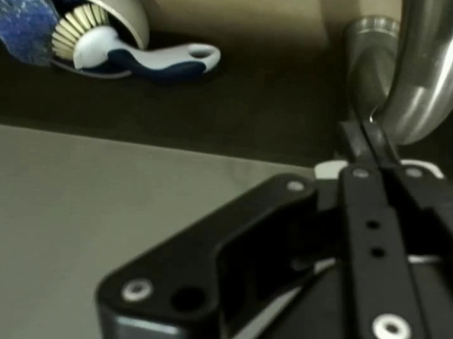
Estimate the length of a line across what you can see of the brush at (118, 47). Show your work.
True span ≈ 13.8 cm
Edge pixels: (56, 25), (197, 75)
Span in the image = √((197 − 56)² + (75 − 25)²) = 150 px
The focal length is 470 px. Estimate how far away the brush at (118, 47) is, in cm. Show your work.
Distance = focal length × true span / span in the image = 470 × 13.8 / 150 = 43.2 cm
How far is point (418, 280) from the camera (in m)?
0.09
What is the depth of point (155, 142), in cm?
49.9
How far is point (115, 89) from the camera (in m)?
0.51
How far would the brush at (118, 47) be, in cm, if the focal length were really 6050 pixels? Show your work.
Distance = focal length × true span / span in the image = 6050 × 13.8 / 150 = 556.6 cm
